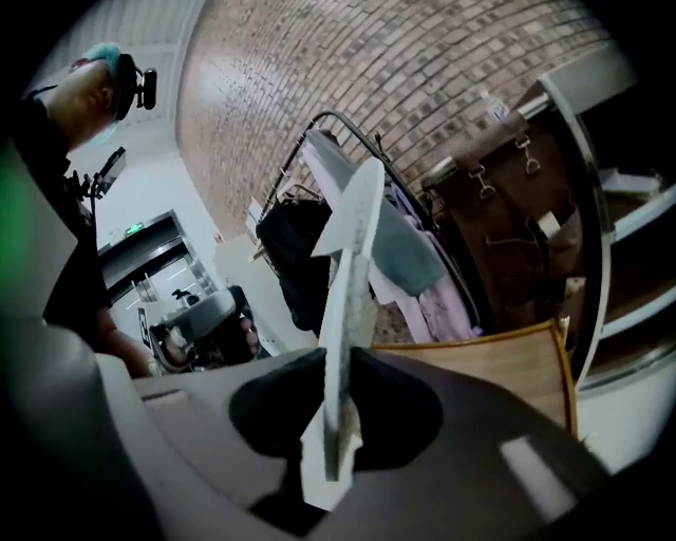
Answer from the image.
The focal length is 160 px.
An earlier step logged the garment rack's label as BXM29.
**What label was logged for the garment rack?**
It was BXM29.

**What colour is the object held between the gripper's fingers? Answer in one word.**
White

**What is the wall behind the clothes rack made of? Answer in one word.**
Brick

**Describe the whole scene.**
A gripper with dark fingertips holds a pale, pointed object in the middle of a wide fisheye view. Behind it, clothes hang on a rack against a brick wall, with shelving on the right. On the left, a person wearing a head-mounted device stands holding some equipment.

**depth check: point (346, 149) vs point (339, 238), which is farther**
point (346, 149)

